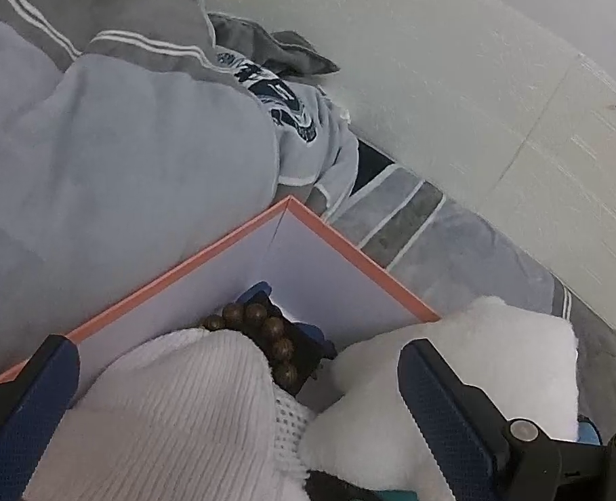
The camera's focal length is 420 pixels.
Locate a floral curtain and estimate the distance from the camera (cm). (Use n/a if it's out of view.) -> n/a
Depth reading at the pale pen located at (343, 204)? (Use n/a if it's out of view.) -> n/a
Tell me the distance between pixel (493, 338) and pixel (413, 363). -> 14.5 centimeters
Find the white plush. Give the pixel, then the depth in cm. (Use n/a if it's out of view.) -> (514, 362), 21.5 centimeters
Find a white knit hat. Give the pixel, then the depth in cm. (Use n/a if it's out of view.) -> (179, 449), 19.6 centimeters
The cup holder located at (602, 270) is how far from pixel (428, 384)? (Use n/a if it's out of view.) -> n/a
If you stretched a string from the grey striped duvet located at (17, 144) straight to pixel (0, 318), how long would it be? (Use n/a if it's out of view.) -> 9.2 centimeters
